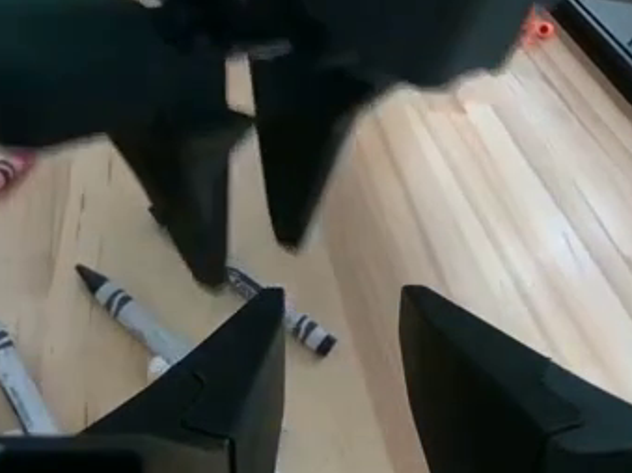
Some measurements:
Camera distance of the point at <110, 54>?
That's 12.1 cm.

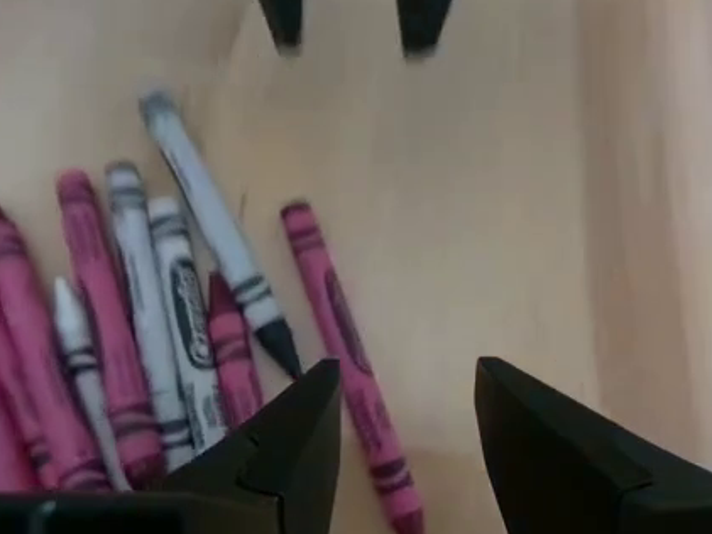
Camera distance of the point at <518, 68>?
That's 17.7 cm.

